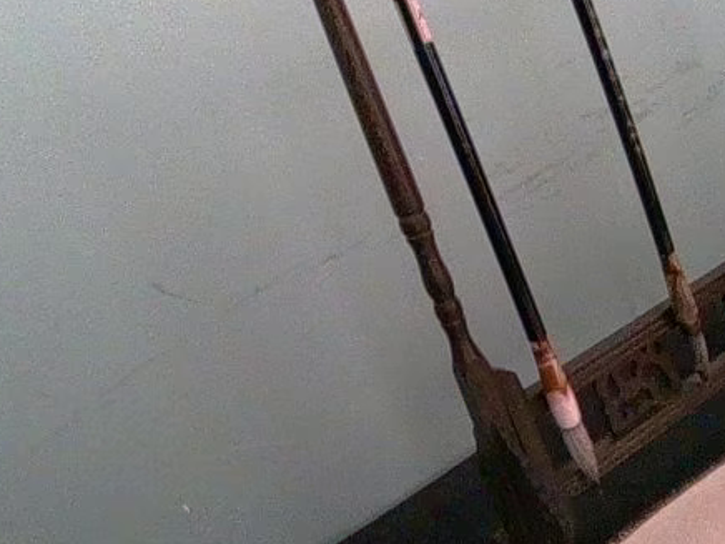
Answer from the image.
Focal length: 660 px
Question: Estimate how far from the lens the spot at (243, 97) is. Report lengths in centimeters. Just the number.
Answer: 37.7

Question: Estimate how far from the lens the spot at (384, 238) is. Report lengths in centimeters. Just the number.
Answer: 41.4

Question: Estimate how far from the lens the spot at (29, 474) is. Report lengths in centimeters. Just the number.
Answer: 37.8

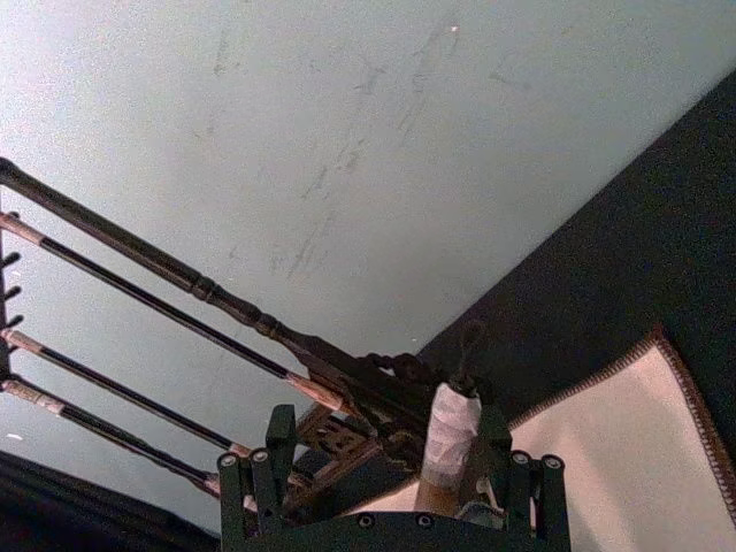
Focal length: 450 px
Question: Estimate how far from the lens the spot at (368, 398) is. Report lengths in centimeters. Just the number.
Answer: 26.8

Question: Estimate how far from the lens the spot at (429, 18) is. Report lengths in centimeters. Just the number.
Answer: 29.0

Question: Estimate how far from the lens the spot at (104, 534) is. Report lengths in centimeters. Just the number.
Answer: 91.6

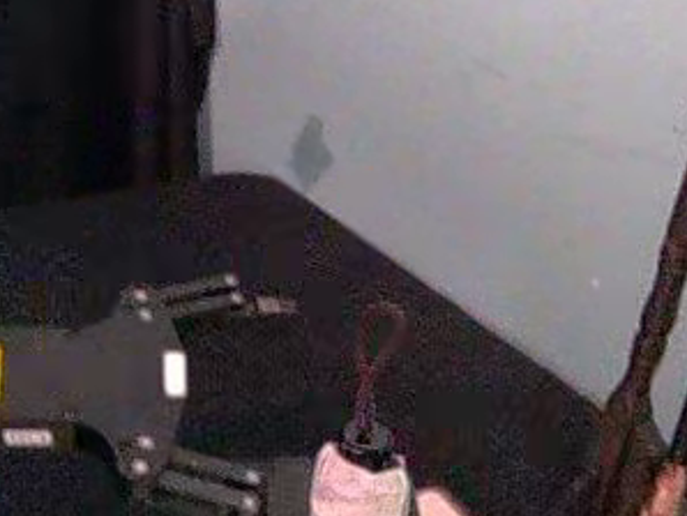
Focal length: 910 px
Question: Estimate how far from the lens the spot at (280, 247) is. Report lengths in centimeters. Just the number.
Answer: 75.9

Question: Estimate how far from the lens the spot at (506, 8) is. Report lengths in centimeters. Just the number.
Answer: 59.4

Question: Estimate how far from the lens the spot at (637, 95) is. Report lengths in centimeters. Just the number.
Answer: 52.7

